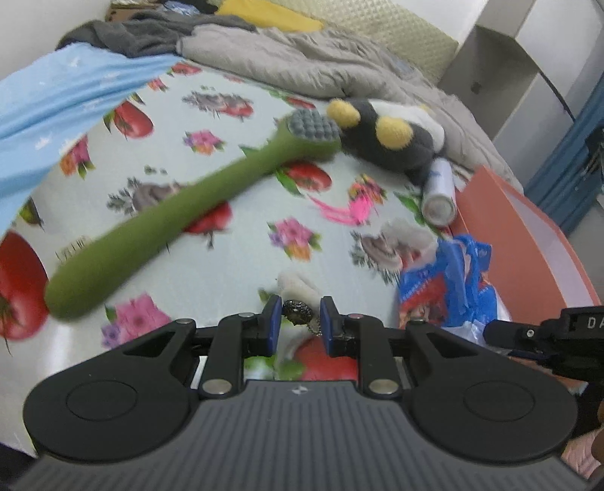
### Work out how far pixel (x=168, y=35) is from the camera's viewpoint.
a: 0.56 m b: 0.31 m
a

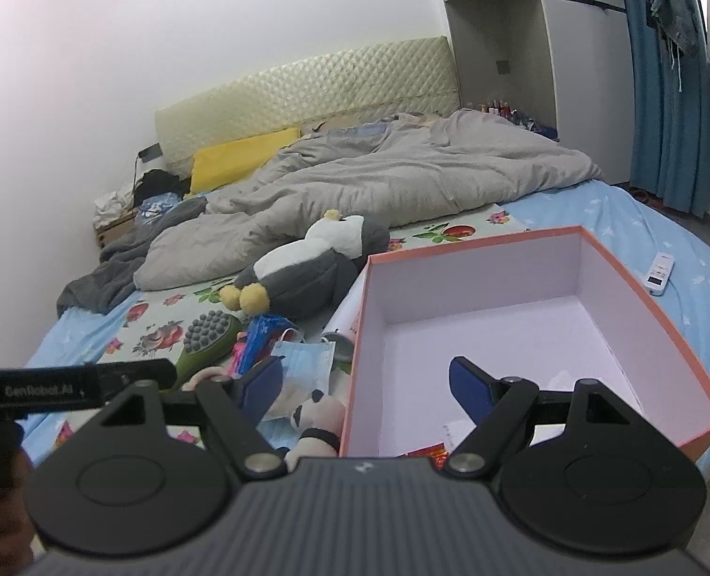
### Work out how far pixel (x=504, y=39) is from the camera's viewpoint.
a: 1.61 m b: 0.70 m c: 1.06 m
a

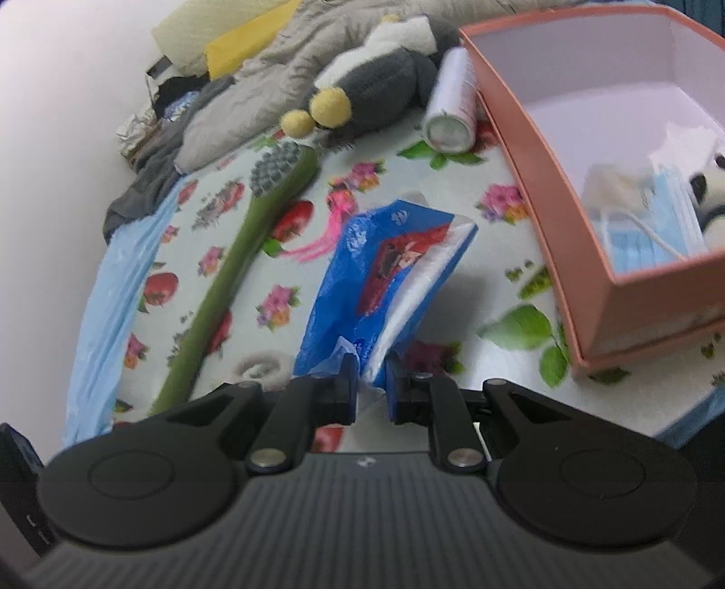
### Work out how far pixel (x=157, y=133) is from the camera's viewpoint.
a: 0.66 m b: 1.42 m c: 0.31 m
b

